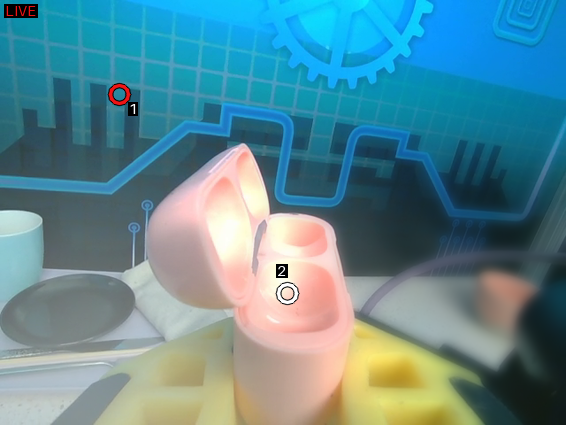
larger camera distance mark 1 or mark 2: Mark 1
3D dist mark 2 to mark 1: 499 mm
